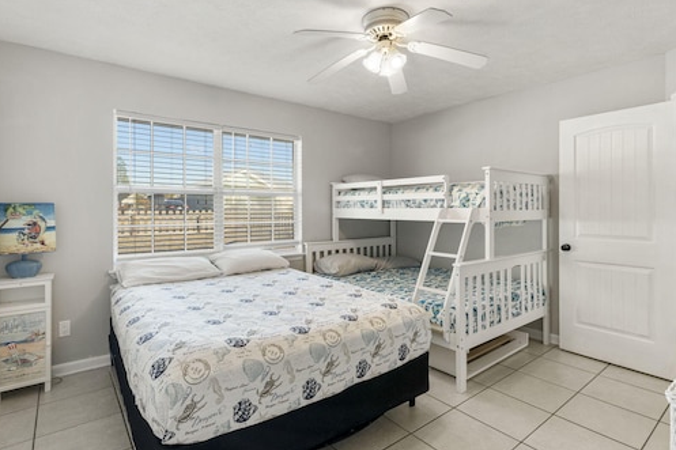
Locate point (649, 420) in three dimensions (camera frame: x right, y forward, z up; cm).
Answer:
(189, 227, -118)

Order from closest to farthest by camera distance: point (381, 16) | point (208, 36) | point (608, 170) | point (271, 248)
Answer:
point (381, 16) < point (208, 36) < point (608, 170) < point (271, 248)

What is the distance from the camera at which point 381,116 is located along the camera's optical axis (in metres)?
4.71

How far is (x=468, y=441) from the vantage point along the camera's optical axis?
2.10m

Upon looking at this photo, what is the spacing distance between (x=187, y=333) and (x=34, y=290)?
175cm

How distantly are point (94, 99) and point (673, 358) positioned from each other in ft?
16.2

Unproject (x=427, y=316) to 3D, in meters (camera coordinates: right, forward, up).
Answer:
(0.58, 2.41, -0.59)

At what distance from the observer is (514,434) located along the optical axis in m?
2.16

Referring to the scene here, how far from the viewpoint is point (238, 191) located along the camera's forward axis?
3.82 meters

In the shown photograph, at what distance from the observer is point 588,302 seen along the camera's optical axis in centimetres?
319

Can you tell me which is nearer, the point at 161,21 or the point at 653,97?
the point at 161,21

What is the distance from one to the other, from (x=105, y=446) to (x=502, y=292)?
2.88m

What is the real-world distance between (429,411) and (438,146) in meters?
3.08

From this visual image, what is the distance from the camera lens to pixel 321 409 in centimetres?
185

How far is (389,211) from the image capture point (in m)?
3.74

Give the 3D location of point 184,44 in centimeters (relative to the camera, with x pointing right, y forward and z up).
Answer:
(-113, 265, 134)

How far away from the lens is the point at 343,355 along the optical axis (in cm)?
191

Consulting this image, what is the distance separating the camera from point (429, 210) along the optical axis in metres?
3.32

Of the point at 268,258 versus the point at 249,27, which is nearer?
the point at 249,27

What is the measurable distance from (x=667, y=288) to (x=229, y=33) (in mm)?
3720

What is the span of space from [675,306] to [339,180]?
3.29 meters

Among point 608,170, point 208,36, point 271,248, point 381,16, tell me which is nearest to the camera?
point 381,16

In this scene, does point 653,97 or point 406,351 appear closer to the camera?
point 406,351
